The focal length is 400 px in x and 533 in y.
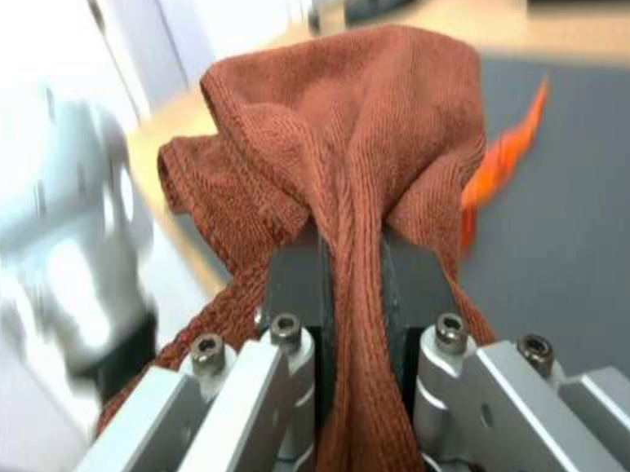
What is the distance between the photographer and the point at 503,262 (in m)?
0.283

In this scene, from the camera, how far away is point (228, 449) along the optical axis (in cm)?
6.0

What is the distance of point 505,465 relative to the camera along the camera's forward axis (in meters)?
0.070

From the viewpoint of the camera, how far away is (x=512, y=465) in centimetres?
6.8

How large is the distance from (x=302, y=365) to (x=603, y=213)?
0.293 meters

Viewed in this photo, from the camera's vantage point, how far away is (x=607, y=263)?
0.841 ft

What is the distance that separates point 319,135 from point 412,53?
0.062 metres

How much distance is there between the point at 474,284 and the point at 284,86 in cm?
17.9

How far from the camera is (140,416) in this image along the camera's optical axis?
0.068 metres

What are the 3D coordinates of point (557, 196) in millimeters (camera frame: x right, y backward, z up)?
(189, -308, 23)

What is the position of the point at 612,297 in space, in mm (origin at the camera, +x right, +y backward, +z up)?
(180, -239, -28)

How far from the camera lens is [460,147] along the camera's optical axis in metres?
0.159

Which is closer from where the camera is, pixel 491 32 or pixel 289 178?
pixel 289 178

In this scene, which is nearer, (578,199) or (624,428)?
(624,428)

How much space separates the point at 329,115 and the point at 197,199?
0.057 m

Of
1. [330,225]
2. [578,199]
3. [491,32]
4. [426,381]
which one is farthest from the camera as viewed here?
[491,32]

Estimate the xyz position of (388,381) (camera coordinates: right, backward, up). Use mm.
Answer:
(18, -98, -27)

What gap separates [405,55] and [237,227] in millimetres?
92

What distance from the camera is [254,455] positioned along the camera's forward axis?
65mm

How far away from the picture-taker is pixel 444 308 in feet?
0.308

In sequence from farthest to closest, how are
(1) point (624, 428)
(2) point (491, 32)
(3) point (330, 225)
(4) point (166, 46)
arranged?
(4) point (166, 46), (2) point (491, 32), (3) point (330, 225), (1) point (624, 428)

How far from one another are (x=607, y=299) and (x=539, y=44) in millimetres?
338

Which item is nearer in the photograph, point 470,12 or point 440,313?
point 440,313
